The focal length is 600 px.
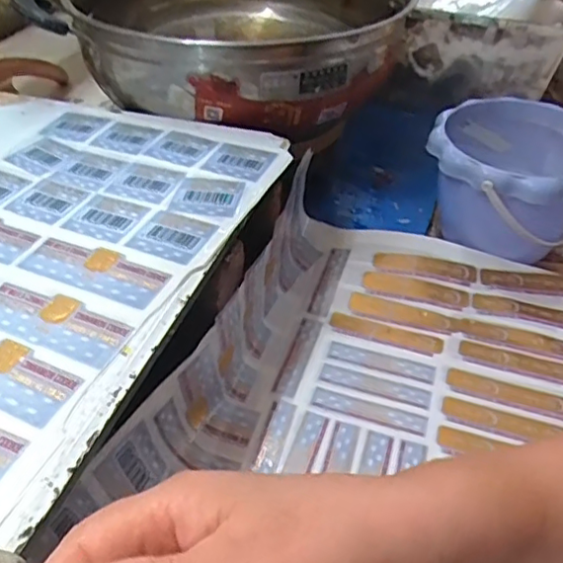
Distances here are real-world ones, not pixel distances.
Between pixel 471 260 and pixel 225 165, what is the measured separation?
0.25 meters

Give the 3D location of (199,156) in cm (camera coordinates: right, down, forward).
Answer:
(-6.2, -9.5, 45.1)

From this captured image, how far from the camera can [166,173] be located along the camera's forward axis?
435mm

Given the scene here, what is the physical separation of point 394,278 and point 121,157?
0.845ft

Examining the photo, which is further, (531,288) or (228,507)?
(531,288)

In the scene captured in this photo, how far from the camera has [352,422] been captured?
17.27 inches

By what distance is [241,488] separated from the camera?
0.730ft

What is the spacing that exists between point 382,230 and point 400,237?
0.062 ft

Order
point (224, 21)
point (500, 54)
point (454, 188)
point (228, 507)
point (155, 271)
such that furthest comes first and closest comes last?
1. point (500, 54)
2. point (224, 21)
3. point (454, 188)
4. point (155, 271)
5. point (228, 507)

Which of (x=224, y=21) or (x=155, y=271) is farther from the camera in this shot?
(x=224, y=21)

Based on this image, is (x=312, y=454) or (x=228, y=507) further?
(x=312, y=454)

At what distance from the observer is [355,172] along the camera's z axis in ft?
2.26

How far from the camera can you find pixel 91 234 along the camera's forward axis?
0.39m

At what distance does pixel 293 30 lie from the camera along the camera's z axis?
25.66 inches

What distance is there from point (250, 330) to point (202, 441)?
0.10 m

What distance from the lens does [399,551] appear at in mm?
208

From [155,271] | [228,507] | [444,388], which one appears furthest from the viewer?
[444,388]

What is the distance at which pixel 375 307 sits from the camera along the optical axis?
525 millimetres

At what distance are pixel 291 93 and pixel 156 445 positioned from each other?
0.28 m

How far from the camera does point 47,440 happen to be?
27.7cm

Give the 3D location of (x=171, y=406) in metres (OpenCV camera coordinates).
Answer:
(-0.071, 0.081, 0.388)

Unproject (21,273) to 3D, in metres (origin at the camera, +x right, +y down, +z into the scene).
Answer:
(-0.158, -0.005, 0.360)

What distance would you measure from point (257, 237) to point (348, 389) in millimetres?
138
